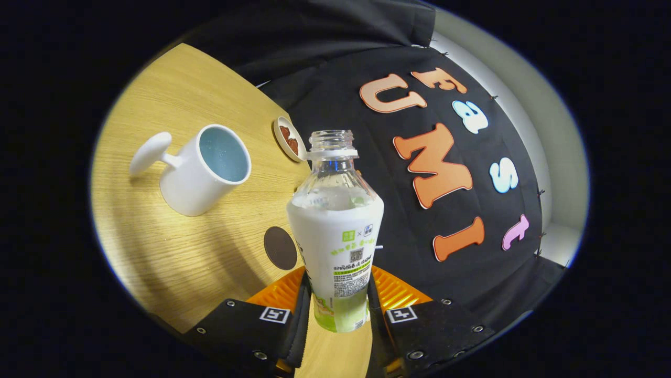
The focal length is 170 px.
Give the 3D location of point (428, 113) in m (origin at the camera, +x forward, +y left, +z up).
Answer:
(0.685, -0.442, 0.468)

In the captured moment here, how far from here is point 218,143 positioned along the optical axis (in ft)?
0.52

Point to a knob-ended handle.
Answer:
(152, 152)

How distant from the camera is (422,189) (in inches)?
26.38

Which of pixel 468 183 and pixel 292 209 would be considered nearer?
pixel 292 209

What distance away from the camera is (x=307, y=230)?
0.283 feet

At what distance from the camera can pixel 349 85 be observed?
2.537ft

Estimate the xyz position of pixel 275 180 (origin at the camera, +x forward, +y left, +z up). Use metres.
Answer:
(0.407, 0.161, 0.042)

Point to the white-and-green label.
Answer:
(336, 247)

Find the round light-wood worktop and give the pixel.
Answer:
(173, 262)

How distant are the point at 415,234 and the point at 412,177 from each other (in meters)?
0.28

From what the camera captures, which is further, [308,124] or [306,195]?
[308,124]

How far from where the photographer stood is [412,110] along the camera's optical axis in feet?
2.30

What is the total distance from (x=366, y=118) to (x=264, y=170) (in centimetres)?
59.2

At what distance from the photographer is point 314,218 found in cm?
8.2

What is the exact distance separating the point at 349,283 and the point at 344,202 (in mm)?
64

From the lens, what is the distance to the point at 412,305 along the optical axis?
69 millimetres

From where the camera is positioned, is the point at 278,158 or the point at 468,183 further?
the point at 468,183

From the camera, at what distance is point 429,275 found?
65.3 centimetres

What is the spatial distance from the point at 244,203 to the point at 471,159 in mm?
910
